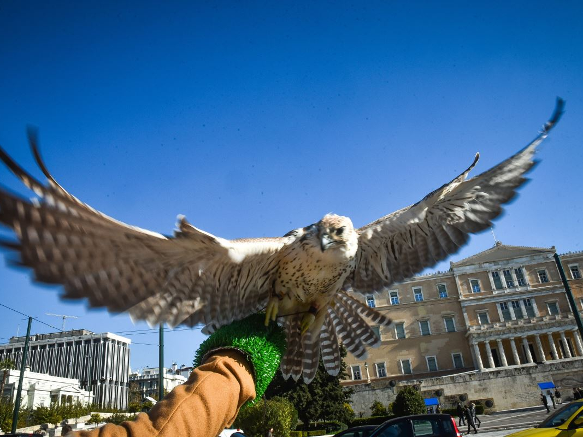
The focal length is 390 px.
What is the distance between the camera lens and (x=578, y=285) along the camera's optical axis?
170 ft

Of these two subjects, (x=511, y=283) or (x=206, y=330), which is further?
(x=511, y=283)

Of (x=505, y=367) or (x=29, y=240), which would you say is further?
(x=505, y=367)

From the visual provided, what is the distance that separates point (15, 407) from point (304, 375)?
23.5m

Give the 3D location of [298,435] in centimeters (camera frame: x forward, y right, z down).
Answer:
(2389, 41, 1317)

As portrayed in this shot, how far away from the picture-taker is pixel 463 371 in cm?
5039

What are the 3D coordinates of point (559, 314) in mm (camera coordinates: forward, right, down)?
(50591, 33644, 12075)

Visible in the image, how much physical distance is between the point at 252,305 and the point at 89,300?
134cm

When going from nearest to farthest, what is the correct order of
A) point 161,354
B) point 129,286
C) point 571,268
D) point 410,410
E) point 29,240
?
point 29,240, point 129,286, point 161,354, point 410,410, point 571,268

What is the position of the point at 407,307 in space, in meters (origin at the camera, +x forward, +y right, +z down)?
(53.90, 15.72, 12.06)

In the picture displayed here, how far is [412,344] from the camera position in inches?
2059

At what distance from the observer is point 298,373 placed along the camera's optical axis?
382cm

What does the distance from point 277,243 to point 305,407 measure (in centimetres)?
3001

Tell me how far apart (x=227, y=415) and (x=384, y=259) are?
2.78m

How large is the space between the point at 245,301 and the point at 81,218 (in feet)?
4.75

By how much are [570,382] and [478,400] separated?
31.2 feet

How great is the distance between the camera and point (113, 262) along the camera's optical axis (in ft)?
7.94

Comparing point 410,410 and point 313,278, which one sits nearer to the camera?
point 313,278

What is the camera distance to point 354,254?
11.4 ft

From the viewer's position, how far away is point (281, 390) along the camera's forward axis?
29.8 meters

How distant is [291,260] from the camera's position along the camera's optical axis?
128 inches

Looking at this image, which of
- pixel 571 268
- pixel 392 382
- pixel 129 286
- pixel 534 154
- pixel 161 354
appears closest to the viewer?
pixel 129 286

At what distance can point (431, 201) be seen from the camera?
3.94 m
